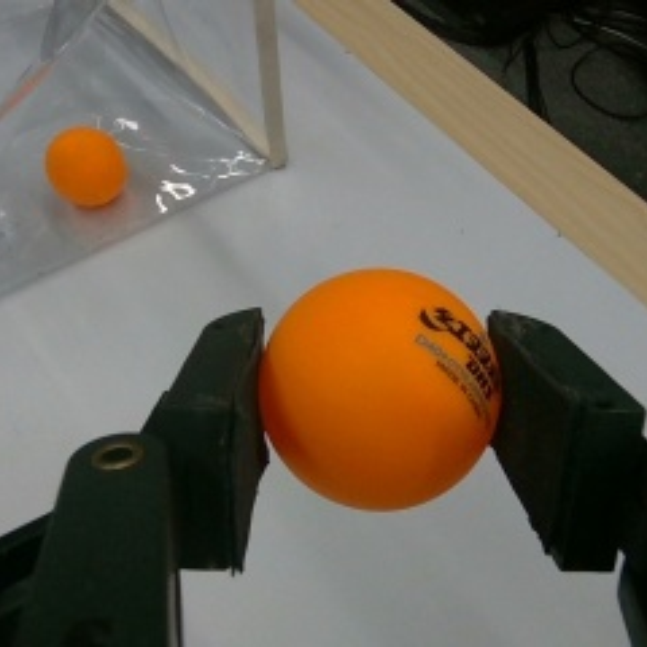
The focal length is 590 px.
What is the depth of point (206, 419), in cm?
7.0
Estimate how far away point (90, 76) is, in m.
0.37
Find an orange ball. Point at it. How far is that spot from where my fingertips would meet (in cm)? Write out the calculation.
Where the fingertips would meet: at (374, 357), depth ≈ 11.2 cm
Orange ball: at (84, 163), depth ≈ 29.2 cm
Ahead = object depth - fingertip depth = 29.2 - 11.2 = 18.0 cm
Right of the fingertips ≈ -13.0 cm
Down from the fingertips ≈ -8.6 cm
Distance = sqrt(ahead^2 + right^2 + down^2) = sqrt(18.0^2 + (-13.0)^2 + (-8.6)^2) = 23.8 cm
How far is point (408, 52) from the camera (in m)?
0.46
